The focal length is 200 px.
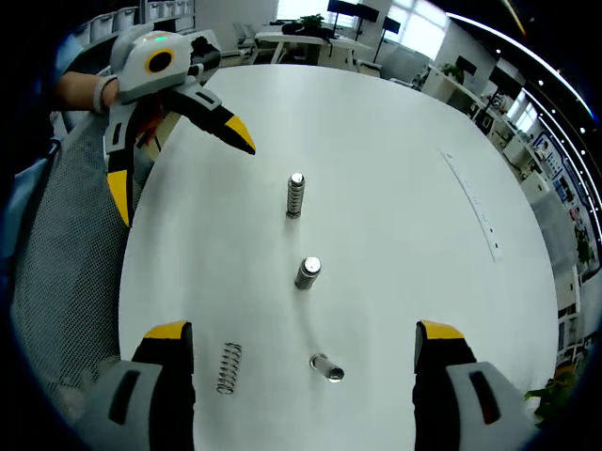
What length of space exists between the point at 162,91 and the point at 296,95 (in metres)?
0.328

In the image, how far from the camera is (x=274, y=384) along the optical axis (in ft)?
0.470

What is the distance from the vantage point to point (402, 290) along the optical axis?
201 mm

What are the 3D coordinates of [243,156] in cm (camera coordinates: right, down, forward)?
(-9.0, -11.2, 26.5)

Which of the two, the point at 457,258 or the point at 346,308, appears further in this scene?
the point at 457,258

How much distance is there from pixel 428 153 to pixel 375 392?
43.3 cm

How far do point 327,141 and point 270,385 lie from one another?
1.120 feet

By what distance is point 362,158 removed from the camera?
0.293 meters

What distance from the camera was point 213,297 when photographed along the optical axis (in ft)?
0.574

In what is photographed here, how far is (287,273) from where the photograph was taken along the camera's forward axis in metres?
0.196

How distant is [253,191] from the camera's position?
0.781 feet

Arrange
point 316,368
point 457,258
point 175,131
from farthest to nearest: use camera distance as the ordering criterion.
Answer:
point 175,131, point 457,258, point 316,368

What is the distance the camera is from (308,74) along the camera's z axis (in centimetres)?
47.1

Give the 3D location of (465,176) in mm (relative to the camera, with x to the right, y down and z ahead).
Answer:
(372, -132, 337)

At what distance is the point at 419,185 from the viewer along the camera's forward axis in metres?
0.286

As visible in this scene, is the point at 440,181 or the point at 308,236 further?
the point at 440,181

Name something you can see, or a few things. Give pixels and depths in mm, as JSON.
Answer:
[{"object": "loose spring", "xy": [229, 366], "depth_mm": 145}, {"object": "bare pin", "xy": [328, 366], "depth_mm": 116}]

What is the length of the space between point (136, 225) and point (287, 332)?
0.232 m
